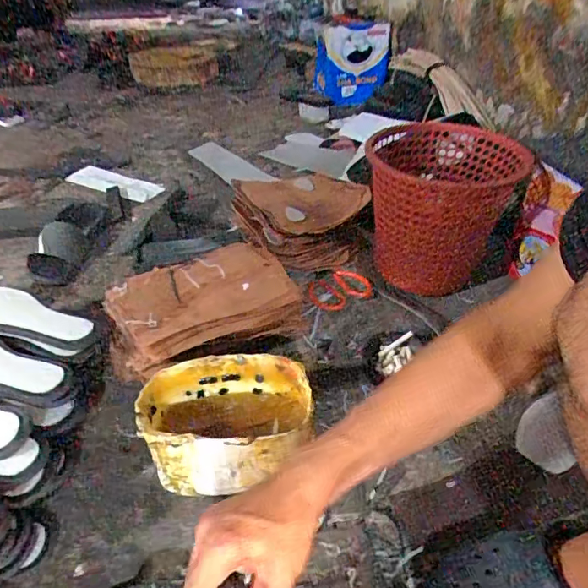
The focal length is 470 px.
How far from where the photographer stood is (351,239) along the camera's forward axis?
34.27 inches

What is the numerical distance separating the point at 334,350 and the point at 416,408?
37.5 centimetres

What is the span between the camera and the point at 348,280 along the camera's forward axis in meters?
0.86

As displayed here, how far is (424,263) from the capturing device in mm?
863

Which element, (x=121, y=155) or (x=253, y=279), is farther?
(x=121, y=155)

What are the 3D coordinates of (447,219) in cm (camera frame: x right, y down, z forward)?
(28.2, -13.7, 86.0)

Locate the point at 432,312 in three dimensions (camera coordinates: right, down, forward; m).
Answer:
(0.257, 0.034, 0.867)

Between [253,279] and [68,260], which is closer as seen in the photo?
[253,279]

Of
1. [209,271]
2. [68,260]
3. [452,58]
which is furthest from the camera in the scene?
[452,58]

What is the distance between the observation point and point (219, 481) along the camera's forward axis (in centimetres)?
54.0

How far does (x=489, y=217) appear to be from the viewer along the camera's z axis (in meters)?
0.86

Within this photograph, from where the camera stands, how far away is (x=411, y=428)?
0.39m

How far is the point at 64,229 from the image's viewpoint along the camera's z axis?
3.101 feet

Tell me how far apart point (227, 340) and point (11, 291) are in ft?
1.12

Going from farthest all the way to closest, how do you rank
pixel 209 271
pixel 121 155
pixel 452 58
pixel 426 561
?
pixel 121 155
pixel 452 58
pixel 209 271
pixel 426 561

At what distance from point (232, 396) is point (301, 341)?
0.18m

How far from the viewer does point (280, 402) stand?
0.63 m

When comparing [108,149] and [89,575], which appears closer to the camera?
[89,575]

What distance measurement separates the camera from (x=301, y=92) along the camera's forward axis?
1442mm

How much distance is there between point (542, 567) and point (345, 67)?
146.1 cm

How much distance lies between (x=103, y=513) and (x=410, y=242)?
0.64m

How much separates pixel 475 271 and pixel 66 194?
1.00 meters

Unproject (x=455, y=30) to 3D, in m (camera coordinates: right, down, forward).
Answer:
(0.417, -0.678, 1.207)
